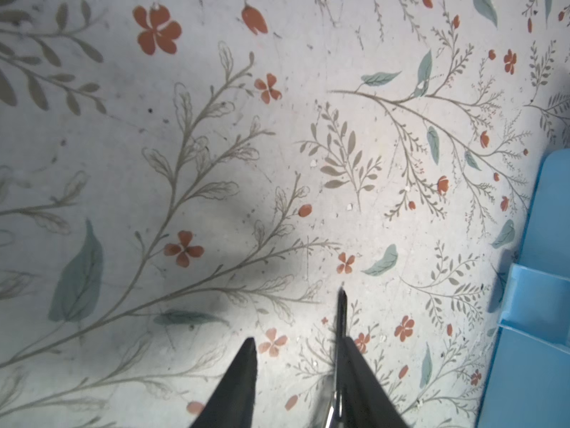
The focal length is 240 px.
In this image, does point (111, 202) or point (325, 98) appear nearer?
point (111, 202)

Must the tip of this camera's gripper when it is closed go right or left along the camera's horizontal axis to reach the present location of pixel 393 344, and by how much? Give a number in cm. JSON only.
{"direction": "right", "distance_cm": 6.8}

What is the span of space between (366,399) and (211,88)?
0.116 m

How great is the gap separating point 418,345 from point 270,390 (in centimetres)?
10.9

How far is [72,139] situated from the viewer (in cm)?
8.8

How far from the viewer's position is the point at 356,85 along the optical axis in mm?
127

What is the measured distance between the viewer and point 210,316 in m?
0.111

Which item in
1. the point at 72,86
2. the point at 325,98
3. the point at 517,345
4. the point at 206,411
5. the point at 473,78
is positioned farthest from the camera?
the point at 517,345

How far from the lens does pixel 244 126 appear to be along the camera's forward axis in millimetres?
108

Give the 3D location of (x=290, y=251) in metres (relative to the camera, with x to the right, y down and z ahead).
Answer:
(0.003, 0.018, 0.122)

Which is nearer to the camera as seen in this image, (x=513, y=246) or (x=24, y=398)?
(x=24, y=398)

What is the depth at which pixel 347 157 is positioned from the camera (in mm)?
129

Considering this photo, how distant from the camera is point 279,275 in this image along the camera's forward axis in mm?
121

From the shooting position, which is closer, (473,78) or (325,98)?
(325,98)

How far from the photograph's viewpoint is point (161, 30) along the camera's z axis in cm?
9.4

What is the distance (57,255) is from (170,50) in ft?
0.269

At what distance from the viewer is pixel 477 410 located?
0.198 metres

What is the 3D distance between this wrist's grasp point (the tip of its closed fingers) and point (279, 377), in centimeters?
4.4

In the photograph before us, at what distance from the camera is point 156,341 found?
4.08 inches

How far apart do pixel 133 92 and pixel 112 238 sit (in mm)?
52

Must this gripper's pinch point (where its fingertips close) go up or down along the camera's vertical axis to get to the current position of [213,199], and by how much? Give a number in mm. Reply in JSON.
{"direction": "up", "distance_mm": 57}

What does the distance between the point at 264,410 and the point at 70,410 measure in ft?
0.266

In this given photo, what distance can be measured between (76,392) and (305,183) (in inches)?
4.80

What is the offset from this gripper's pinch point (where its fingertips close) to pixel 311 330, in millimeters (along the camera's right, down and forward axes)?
(10, 9, 37)

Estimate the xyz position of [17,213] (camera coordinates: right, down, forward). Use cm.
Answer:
(-8.9, 0.0, 8.5)

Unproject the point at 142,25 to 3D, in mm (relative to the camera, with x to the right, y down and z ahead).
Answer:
(-53, -65, 92)

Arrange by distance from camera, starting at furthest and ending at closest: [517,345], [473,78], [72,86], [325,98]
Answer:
[517,345], [473,78], [325,98], [72,86]
